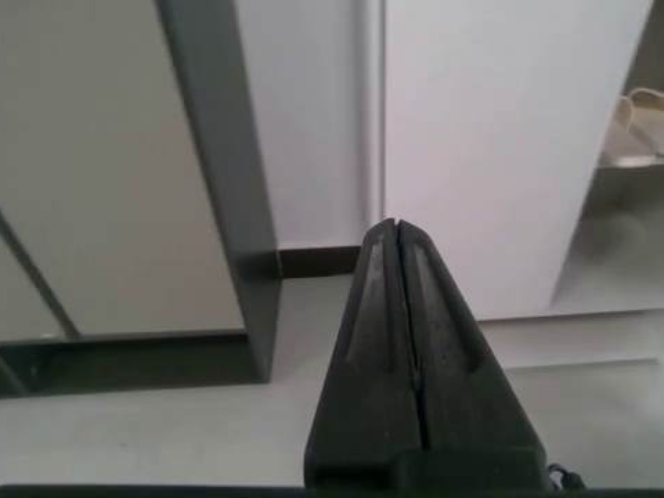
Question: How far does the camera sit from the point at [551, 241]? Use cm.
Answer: 52.8 cm

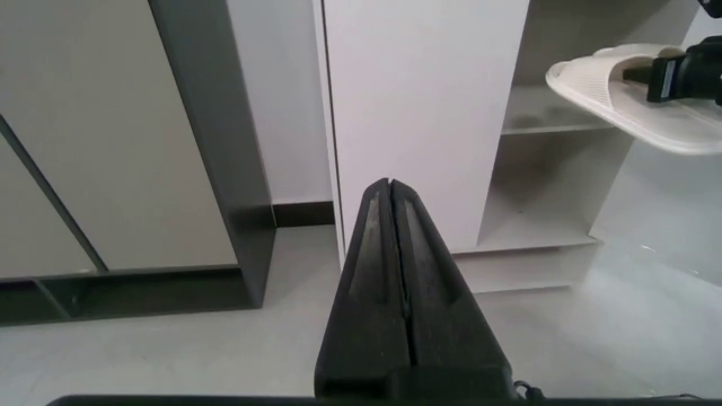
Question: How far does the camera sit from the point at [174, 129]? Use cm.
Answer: 47.7 cm

